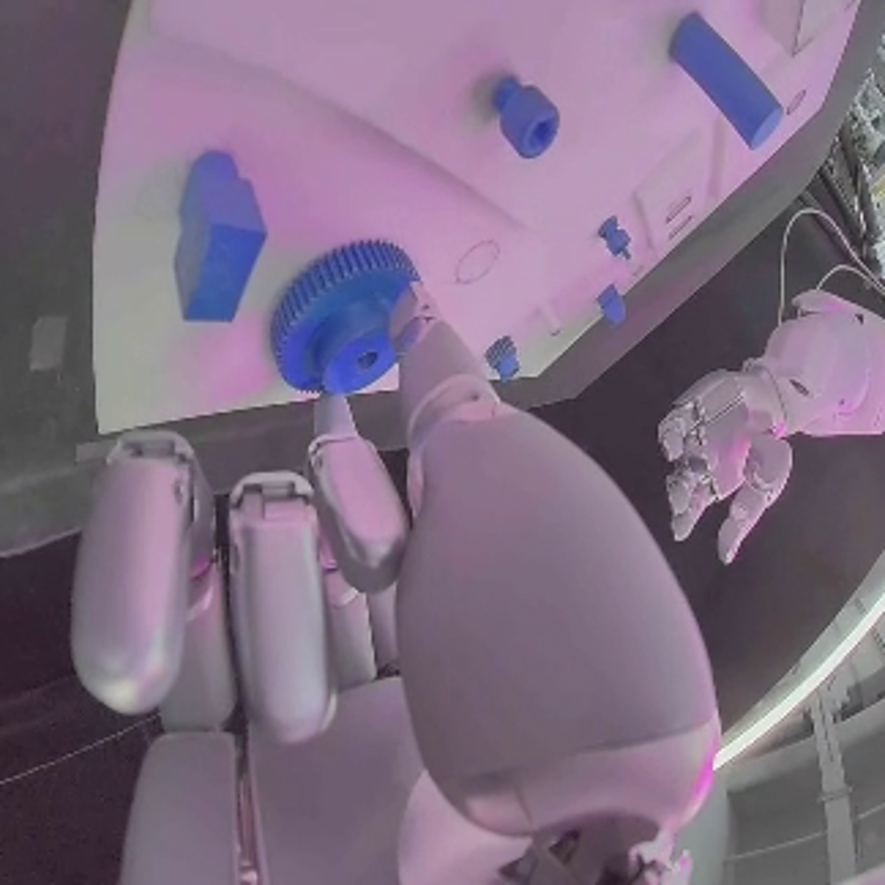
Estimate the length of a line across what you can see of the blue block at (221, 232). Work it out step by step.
Real size ~ 3.2 cm
Endpoints: (221, 151), (221, 320)
Size in the image = 320 - 151 = 169 px
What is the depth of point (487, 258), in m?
0.163
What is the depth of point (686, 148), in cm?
15.1
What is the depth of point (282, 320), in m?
0.113
